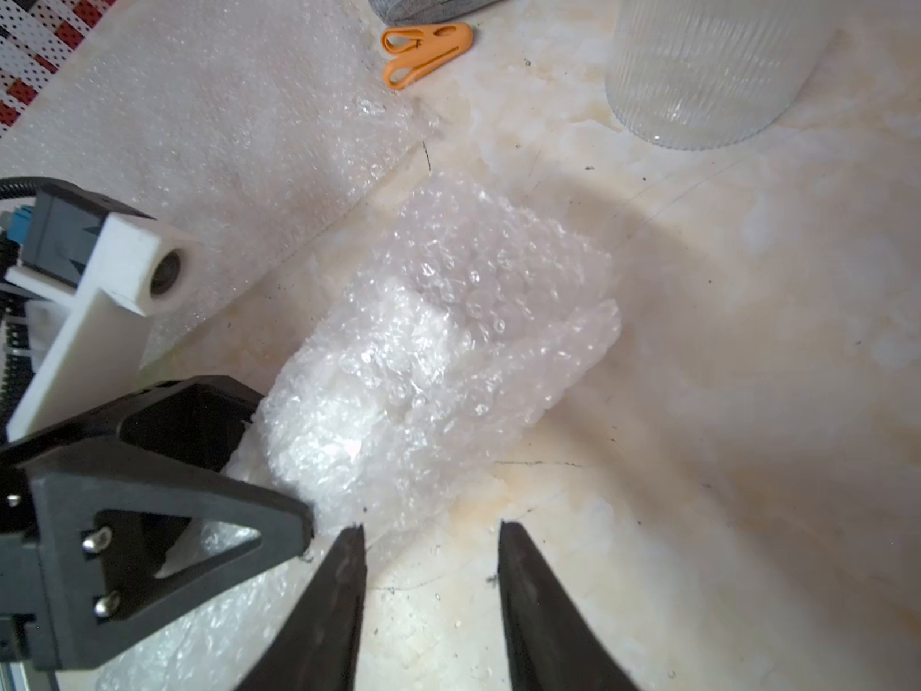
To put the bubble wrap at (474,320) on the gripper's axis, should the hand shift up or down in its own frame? up
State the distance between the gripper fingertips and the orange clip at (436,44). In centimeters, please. 26.0 centimeters
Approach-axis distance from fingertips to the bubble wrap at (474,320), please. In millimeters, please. 52 millimeters
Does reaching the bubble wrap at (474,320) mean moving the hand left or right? right
